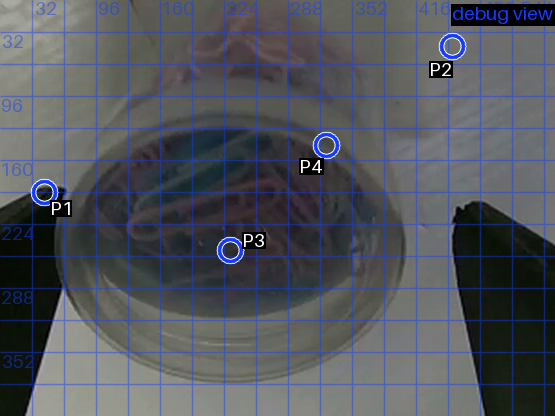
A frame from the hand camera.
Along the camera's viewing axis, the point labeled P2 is 15.8 cm out.
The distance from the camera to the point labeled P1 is 14.3 cm.
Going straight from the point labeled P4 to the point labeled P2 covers 5.3 cm.
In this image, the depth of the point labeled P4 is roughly 12.5 cm.
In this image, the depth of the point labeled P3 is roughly 13.4 cm.
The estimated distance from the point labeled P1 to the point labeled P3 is 4.1 cm.
